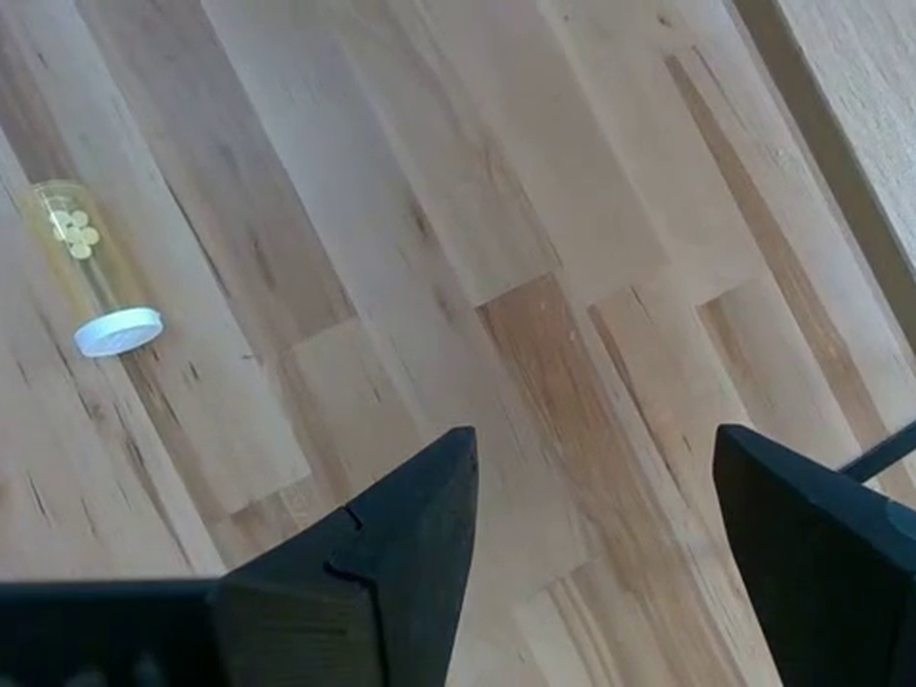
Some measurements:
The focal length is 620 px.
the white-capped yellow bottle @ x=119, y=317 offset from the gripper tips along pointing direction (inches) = 4.4
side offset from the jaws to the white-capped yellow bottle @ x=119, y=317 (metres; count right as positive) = -0.165
